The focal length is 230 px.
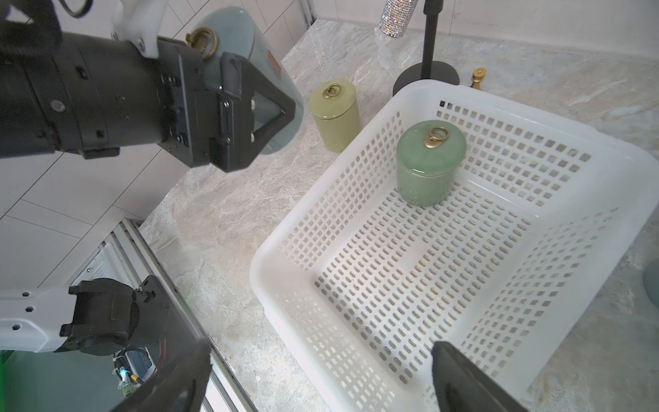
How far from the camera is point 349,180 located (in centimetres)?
32.5

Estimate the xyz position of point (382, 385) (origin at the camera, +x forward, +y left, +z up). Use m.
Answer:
(0.259, -0.070, -0.177)

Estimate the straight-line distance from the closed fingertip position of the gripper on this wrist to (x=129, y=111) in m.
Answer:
0.15

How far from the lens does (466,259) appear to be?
0.31 metres

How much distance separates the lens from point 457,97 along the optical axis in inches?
11.46

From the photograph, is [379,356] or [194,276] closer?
[379,356]

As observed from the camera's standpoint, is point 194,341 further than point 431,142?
Yes

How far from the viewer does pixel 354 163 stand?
0.32 metres

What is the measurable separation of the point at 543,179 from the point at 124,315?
600 mm

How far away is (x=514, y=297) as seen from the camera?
247 millimetres

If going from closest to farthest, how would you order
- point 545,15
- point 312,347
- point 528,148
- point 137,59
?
point 137,59, point 312,347, point 528,148, point 545,15

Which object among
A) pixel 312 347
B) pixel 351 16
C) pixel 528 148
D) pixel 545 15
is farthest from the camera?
pixel 351 16

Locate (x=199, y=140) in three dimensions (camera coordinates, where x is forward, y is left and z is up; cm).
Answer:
(14.7, 7.7, 4.5)

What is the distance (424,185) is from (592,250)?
0.515 feet

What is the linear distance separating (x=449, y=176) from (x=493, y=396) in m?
0.27

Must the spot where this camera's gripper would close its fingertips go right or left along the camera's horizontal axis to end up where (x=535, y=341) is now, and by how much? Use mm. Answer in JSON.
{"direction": "right", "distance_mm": 178}

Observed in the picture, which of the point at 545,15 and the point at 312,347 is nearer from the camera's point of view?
the point at 312,347

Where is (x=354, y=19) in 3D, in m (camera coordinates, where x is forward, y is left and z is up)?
(0.596, -0.087, 0.472)

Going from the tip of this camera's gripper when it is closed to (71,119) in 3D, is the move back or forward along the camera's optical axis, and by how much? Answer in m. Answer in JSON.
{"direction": "forward", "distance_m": 0.018}

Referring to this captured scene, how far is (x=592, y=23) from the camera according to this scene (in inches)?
13.98

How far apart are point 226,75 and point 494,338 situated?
0.31m

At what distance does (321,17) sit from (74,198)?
29.65 inches

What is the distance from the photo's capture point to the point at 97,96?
117mm

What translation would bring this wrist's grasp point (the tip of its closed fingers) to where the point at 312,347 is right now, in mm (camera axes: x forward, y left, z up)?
(154, 9, -82)

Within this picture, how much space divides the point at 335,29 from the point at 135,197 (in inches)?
26.08

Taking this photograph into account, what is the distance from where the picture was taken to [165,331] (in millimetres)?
409

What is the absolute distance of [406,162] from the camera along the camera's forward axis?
297 millimetres
